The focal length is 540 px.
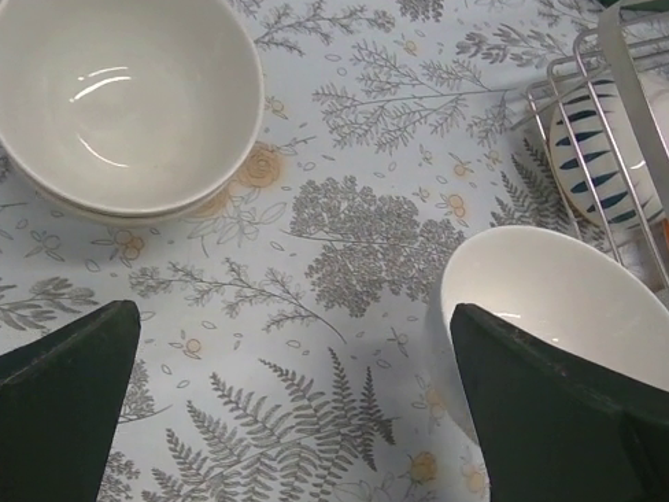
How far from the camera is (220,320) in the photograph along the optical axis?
304 mm

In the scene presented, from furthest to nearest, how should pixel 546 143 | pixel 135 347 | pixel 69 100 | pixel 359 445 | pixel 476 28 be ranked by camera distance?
pixel 476 28
pixel 546 143
pixel 359 445
pixel 69 100
pixel 135 347

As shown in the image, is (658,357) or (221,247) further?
(221,247)

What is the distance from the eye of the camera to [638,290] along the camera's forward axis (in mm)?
262

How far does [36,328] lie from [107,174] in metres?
0.090

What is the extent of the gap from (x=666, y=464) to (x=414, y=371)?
282mm

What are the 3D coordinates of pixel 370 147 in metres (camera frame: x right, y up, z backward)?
(0.024, 0.069, -0.362)

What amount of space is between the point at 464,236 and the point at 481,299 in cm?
11.3

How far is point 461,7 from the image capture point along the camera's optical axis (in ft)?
1.359

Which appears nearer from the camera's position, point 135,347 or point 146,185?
point 135,347

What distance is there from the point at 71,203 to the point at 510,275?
20.5 cm

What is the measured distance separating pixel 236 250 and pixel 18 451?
232 millimetres

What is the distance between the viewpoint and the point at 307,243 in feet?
1.090

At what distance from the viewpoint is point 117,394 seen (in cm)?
13.1

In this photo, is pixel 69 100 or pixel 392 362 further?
pixel 392 362

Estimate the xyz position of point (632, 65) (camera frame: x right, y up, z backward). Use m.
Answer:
(0.162, 0.101, -0.300)

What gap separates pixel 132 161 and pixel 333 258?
13.5cm

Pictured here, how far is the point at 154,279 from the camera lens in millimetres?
294

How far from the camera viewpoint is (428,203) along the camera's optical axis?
0.370 metres

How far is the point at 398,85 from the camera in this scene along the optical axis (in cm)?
37.9

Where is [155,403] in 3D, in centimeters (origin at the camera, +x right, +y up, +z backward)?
(-9.6, -8.2, -28.3)

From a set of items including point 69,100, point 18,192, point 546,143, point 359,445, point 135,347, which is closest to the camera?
point 135,347

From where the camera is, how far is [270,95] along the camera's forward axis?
34.1 cm
